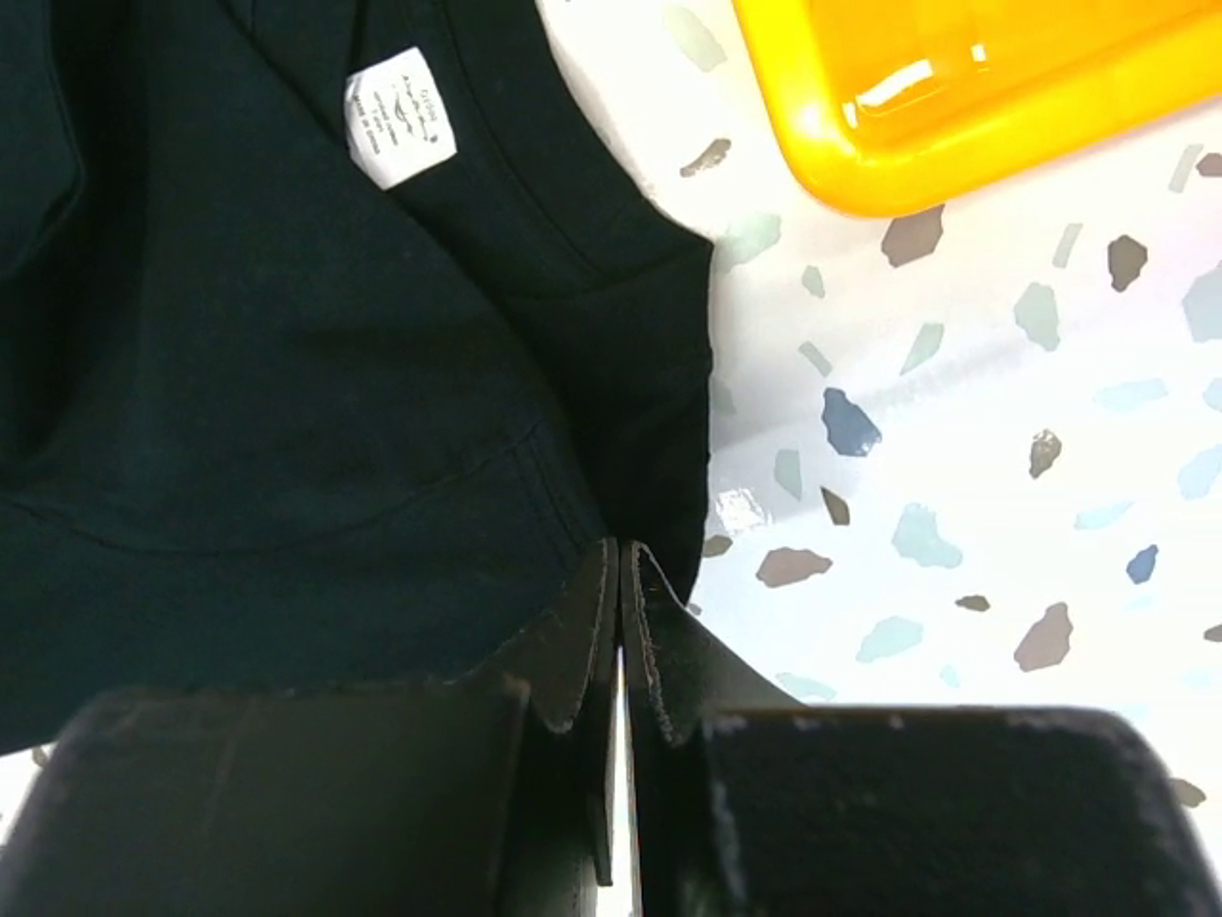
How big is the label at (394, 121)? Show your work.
Physical size ≈ 2.9 cm
Edge pixels: (371, 68), (416, 173)
Size in the image = sqrt((416 - 371)^2 + (173 - 68)^2) = 114 px
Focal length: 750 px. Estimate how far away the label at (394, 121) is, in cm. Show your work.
Depth = focal length * physical size / size in the image = 750 * 2.9 / 114 = 19.1 cm
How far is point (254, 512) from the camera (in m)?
0.239
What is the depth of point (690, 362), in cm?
20.2
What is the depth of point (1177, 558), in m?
0.194
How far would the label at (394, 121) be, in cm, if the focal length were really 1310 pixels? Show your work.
Depth = focal length * physical size / size in the image = 1310 * 2.9 / 114 = 33.3 cm
